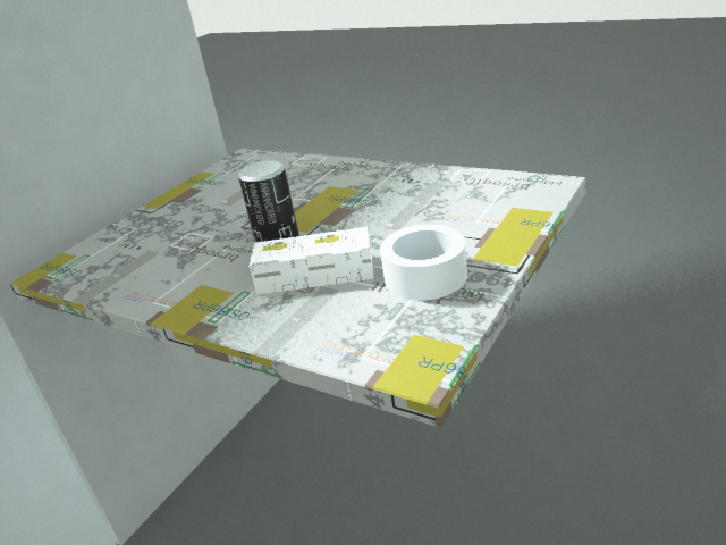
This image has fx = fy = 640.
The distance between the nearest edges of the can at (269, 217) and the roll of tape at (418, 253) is 16.5 cm.
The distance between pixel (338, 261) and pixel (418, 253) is 10.8 cm.
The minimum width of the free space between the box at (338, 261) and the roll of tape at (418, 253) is 1.5 cm.
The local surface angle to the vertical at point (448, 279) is 0 degrees.
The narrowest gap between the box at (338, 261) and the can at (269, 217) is 4.0 cm.
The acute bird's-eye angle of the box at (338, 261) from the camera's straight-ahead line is 87 degrees.
